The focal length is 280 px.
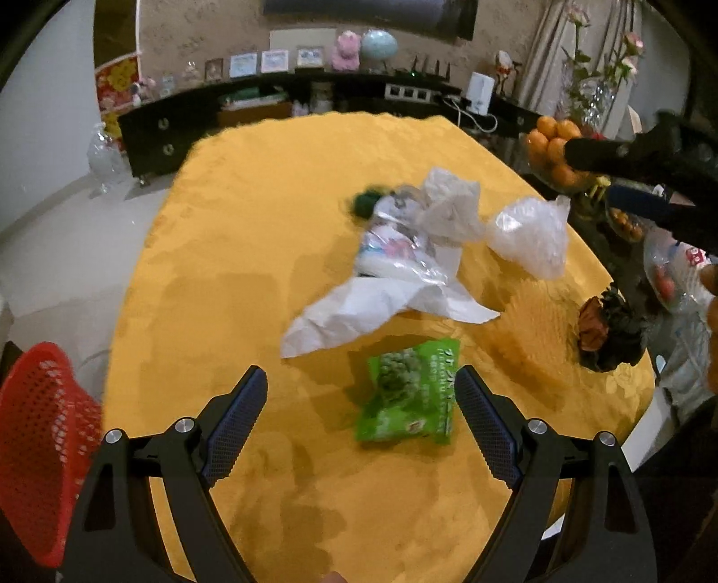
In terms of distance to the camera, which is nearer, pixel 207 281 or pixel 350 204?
pixel 207 281

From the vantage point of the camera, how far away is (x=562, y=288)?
0.224m

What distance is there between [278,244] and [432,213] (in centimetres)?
12.5

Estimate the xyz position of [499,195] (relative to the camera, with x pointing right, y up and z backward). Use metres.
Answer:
(0.193, 0.142, -0.328)

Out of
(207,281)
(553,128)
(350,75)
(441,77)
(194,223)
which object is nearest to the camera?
(207,281)

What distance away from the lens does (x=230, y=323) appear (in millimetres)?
169

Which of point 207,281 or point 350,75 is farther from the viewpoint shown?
point 350,75

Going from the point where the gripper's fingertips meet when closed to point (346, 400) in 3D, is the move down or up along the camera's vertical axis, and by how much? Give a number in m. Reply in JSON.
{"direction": "down", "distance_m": 0.022}

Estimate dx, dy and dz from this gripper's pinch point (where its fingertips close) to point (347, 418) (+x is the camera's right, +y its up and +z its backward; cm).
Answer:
(-0.6, -2.9, -0.9)

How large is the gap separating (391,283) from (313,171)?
0.793 ft

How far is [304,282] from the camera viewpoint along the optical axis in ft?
0.649

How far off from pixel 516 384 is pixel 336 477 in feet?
0.420

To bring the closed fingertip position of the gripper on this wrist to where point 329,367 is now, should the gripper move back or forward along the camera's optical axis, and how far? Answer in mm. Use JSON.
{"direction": "forward", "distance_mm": 28}

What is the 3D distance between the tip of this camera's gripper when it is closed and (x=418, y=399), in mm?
34

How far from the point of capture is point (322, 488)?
0.114 metres

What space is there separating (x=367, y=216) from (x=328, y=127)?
12.64 inches

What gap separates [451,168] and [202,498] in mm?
436

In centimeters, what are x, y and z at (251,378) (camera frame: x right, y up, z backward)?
(-4.1, -3.0, -9.7)

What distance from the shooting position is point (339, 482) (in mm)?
117

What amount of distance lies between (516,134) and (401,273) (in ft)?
5.735

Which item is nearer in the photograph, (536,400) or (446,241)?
(536,400)

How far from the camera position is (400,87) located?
101.9 cm

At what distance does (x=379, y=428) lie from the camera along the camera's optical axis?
5.01 inches

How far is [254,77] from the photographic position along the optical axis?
0.852m

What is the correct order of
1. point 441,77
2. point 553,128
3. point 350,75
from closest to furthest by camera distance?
point 553,128, point 350,75, point 441,77

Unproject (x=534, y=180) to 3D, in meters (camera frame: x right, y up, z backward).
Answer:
(0.343, 0.232, -0.427)

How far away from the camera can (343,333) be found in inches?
5.24
